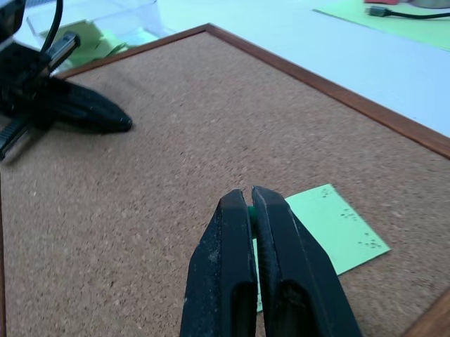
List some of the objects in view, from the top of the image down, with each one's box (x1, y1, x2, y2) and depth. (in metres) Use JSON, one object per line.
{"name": "green paper sheet", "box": [315, 0, 450, 51], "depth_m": 0.335}
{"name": "black USB cable", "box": [366, 6, 450, 20], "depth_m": 0.370}
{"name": "green sticky note", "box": [41, 20, 103, 53], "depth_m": 0.331}
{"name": "cork board", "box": [1, 32, 450, 337], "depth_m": 0.161}
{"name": "green paper sheet", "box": [286, 184, 390, 275], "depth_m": 0.143}

